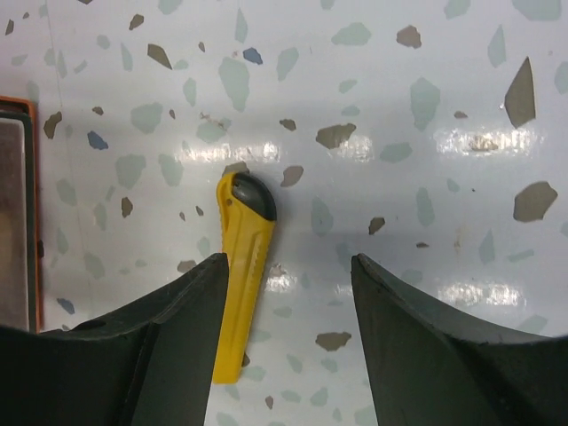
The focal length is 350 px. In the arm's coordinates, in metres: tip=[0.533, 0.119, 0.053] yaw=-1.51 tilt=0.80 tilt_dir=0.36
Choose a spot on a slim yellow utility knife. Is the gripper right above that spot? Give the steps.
Slim yellow utility knife: pixel (247, 206)
Spot straight below the gripper: (307, 245)
Offset right in the picture: about -0.027 m
Offset up in the picture: about 0.021 m
Picture right, in the arm's axes = (cos(yaw), sin(yaw)) = (cos(-1.51), sin(-1.51)) = (0.061, -0.998)
Picture up, in the arm's axes = (-sin(yaw), cos(yaw)) = (0.998, 0.061)
Move = offset right * picture right + offset up * picture up = -0.027 * (0.061, -0.998) + 0.021 * (0.998, 0.061) = (0.019, 0.028) m
Goal = tip + move = (0.533, 0.119) + (0.019, 0.028) = (0.552, 0.147) m
Distance to move = sqrt(0.019^2 + 0.028^2) = 0.034 m
Lined up (within 0.02 m)? 0.034 >= 0.02, so no
